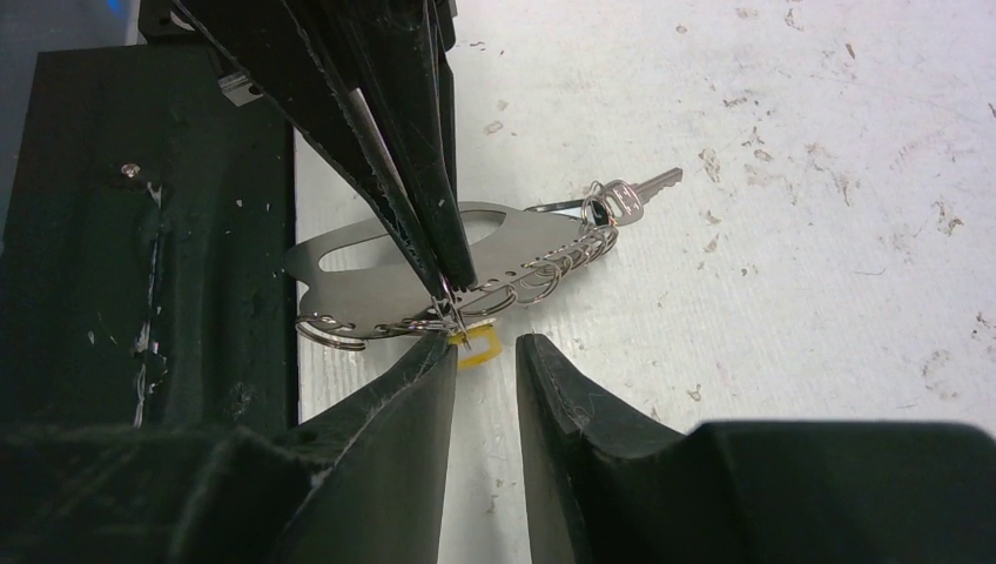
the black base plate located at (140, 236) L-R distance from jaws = Left: 170 millimetres
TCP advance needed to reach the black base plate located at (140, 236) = 94 millimetres
